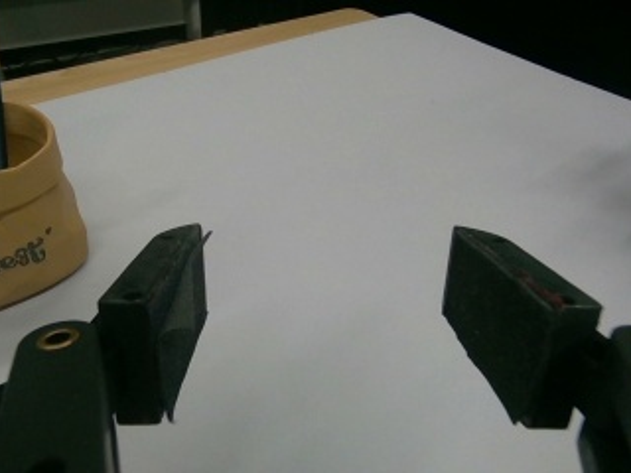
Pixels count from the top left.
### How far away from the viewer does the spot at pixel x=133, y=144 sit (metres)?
0.315 metres.

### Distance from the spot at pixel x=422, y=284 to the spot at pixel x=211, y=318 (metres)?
My estimate is 0.124 metres.

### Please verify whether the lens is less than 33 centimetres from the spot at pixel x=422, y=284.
yes

